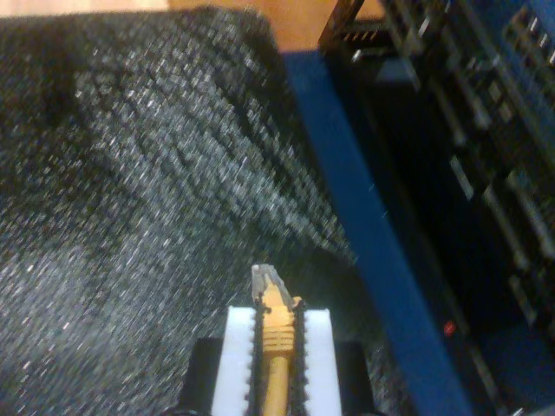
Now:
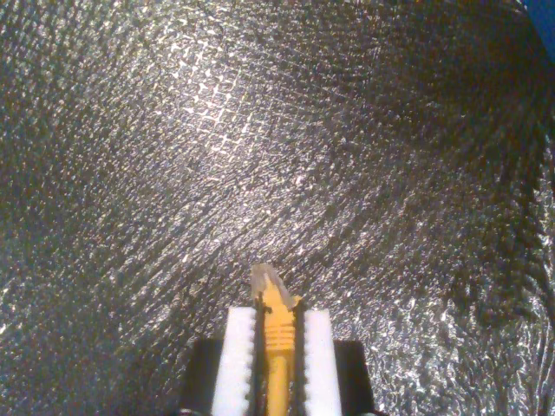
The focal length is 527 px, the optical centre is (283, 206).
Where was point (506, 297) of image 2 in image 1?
out of view
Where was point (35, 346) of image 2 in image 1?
out of view
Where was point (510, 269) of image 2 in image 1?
out of view
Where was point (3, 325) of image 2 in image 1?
out of view
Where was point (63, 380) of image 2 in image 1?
out of view
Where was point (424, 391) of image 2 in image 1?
out of view
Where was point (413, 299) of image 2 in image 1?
out of view
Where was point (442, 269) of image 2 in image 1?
out of view
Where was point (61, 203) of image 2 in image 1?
out of view
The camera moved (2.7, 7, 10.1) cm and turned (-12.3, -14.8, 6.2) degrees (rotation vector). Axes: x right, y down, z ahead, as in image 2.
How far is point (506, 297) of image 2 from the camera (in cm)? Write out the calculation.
Match in image 1: out of view, so can't triangulate
Estimated depth ~ 31.5 cm
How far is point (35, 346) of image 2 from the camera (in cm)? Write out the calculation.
Match in image 1: out of view, so can't triangulate
Estimated depth ~ 30.6 cm
